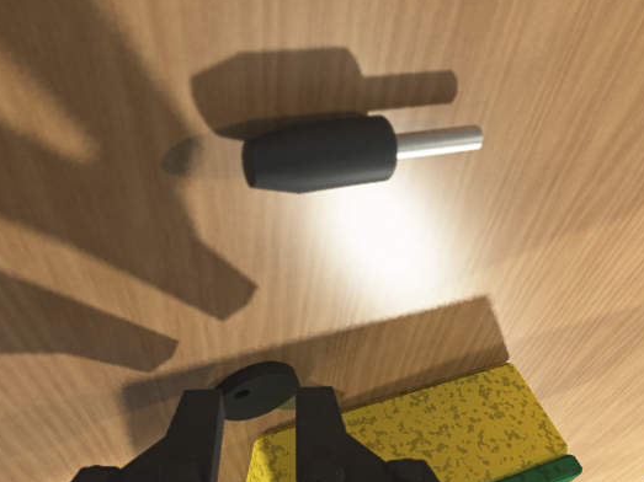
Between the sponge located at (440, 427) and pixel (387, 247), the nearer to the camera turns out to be pixel (387, 247).
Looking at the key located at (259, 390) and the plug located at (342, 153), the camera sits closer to the plug.
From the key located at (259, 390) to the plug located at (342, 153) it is 8 cm.
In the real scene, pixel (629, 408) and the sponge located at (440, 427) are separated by 22 cm, point to point.
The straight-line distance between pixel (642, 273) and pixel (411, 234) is 11 cm.
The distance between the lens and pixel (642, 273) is 19 cm.
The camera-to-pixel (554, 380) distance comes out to 24 cm.
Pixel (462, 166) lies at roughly 11 cm from the camera.
